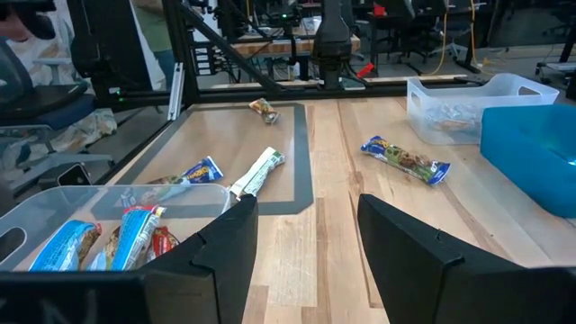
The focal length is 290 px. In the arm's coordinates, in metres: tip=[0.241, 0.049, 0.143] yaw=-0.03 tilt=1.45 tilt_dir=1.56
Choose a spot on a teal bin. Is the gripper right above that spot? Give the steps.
Teal bin: pixel (526, 156)
Where the gripper would land: below the image
Offset right in the image ≈ 0.269 m
Offset up in the image ≈ 0.228 m
Image right, in the arm's axes = (cos(yaw), sin(yaw)) = (cos(-0.03), sin(-0.03)) = (1.000, -0.030)
Image up, in the arm's axes = (-sin(yaw), cos(yaw)) = (0.030, 1.000)
Move = offset right × image right + offset up × image up = 0.269 × (1.000, -0.030) + 0.228 × (0.030, 1.000) = (0.276, 0.220) m
Target = tip + move = (0.241, 0.049) + (0.276, 0.220) = (0.517, 0.269) m
Length of the move = √(0.276² + 0.220²) = 0.353 m
Lined up (within 0.02 m)? 0.353 ≥ 0.02, so no
